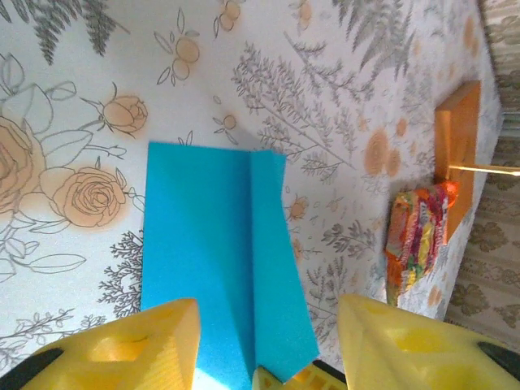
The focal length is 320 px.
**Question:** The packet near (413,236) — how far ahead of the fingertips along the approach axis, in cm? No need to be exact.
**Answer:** approx. 22cm

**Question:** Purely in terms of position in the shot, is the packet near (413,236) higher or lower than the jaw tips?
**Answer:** higher

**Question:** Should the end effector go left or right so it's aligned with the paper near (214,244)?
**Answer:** left

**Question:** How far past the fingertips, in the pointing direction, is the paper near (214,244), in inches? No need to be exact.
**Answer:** approx. 3in

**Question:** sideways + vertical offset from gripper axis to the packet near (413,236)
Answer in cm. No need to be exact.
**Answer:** right 16cm / down 12cm

